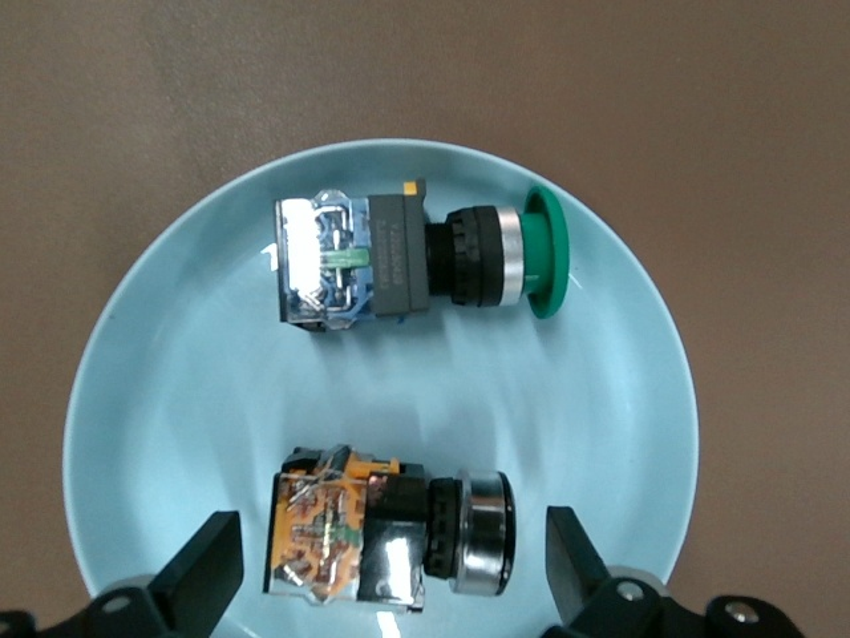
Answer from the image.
- Looking at this photo, what's the depth of the orange switch at (x=385, y=533) in centimetres?
- roughly 14.0 cm
- gripper to the glossy pale-blue plate at (x=160, y=346): go left or go right?
- left
- Determine the vertical component, in the gripper camera image, of the glossy pale-blue plate at (x=160, y=346)'s offset from the gripper's pointing line. Report lengths in centimetres.
- up by 5.6 cm
